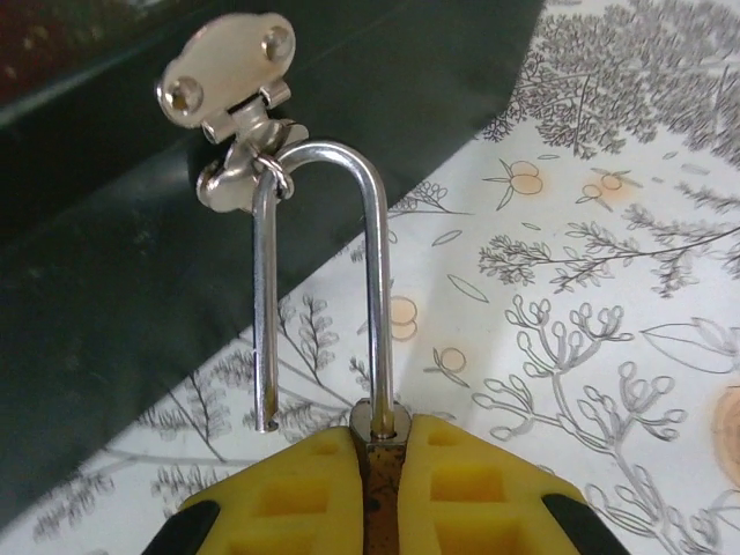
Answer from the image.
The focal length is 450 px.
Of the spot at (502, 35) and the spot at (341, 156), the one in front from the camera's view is the spot at (341, 156).
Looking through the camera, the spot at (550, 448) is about 4.5 inches away.
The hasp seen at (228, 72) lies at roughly 2.7 inches from the camera.
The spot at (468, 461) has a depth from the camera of 2.9 inches.
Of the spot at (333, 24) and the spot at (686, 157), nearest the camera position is the spot at (333, 24).
